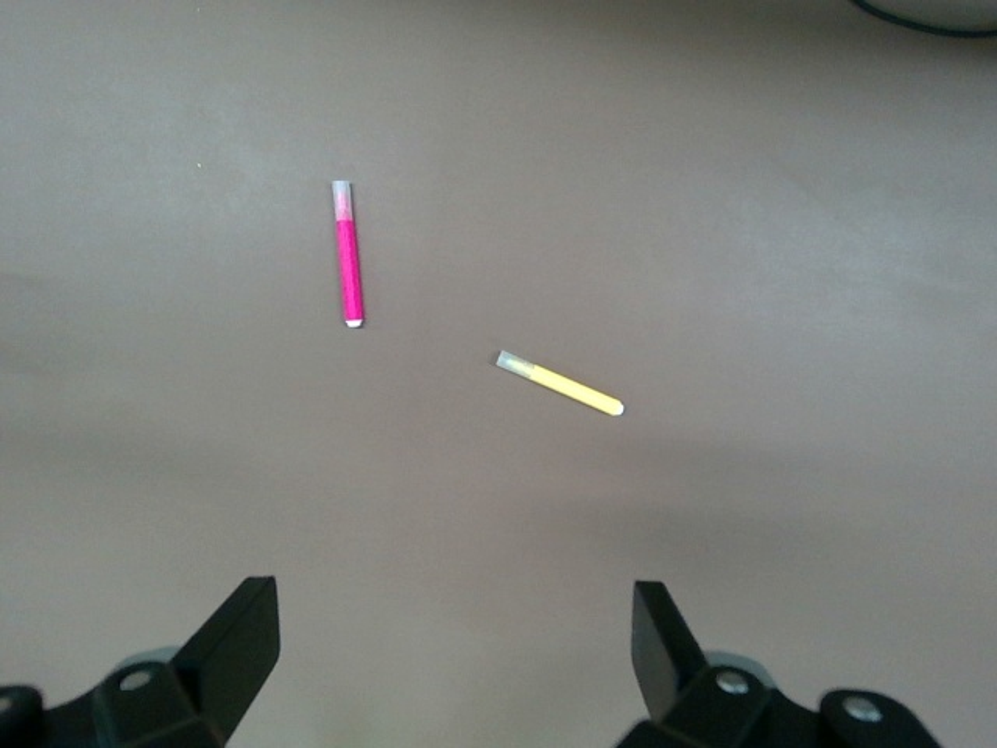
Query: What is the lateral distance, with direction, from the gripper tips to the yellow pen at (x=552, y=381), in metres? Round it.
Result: 0.06 metres to the right
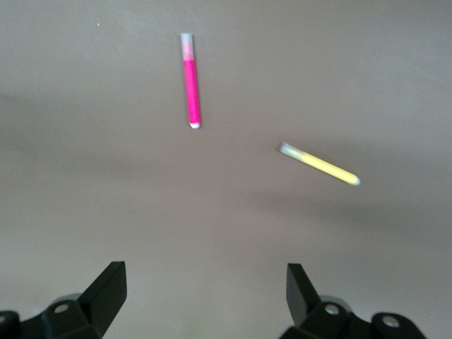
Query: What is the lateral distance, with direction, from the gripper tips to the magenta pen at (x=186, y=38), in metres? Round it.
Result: 0.05 metres to the left
